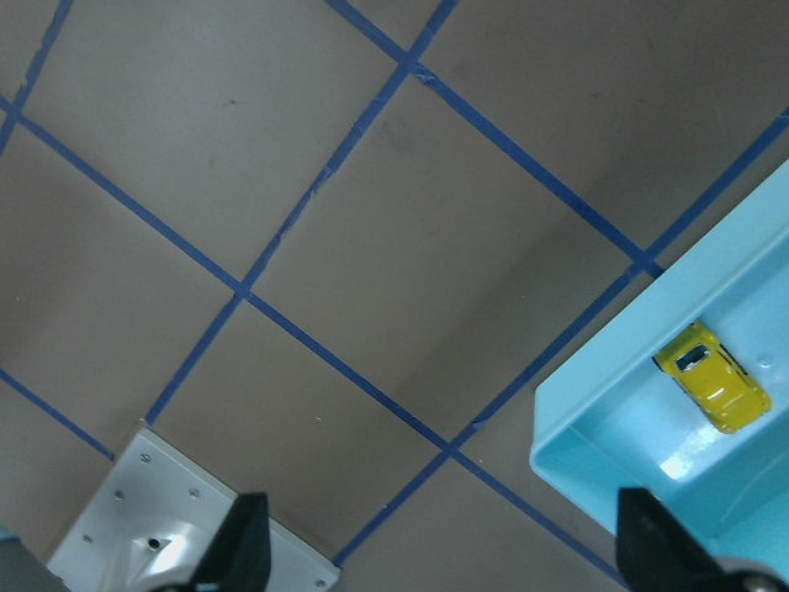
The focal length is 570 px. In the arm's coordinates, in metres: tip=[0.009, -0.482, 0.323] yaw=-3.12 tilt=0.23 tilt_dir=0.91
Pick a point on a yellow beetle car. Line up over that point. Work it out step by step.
Yellow beetle car: at (697, 360)
Where the gripper would land: (470, 259)
Gap right in the image ≈ 0.174 m
Gap up in the image ≈ -0.069 m
Image right, in the arm's axes = (cos(yaw), sin(yaw)) = (cos(-3.12), sin(-3.12)) = (-1.000, -0.022)
Image up, in the arm's axes = (-sin(yaw), cos(yaw)) = (0.022, -1.000)
Move = gap right × image right + gap up × image up = 0.174 × (-1.000, -0.022) + (-0.069) × (0.022, -1.000) = (-0.176, 0.065) m
Goal = tip + move = (0.009, -0.482) + (-0.176, 0.065) = (-0.167, -0.417) m
Distance to move = √((-0.176)² + 0.065²) = 0.188 m
Lined up to begin with (within 0.02 m)? 0.188 ≥ 0.02, so no
